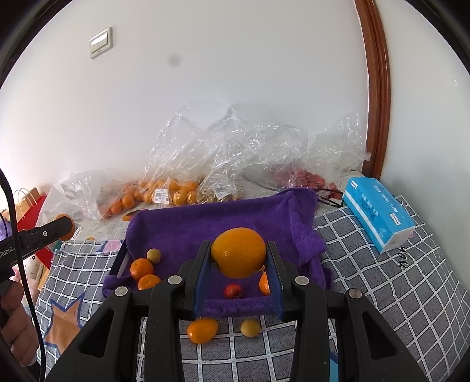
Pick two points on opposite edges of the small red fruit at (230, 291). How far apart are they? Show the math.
True size ~ 2.4 cm
Edges: (223, 291), (242, 291)
Size in pixels = 242 - 223 = 19 px
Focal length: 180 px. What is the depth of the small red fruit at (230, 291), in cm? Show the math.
Depth = focal length * true size / size in pixels = 180 * 2.4 / 19 = 22.7 cm
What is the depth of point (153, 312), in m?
0.054
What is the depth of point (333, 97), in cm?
39.8
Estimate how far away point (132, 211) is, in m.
0.434
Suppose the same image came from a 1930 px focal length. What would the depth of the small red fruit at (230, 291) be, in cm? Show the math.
Depth = focal length * true size / size in pixels = 1930 * 2.4 / 19 = 243.8 cm
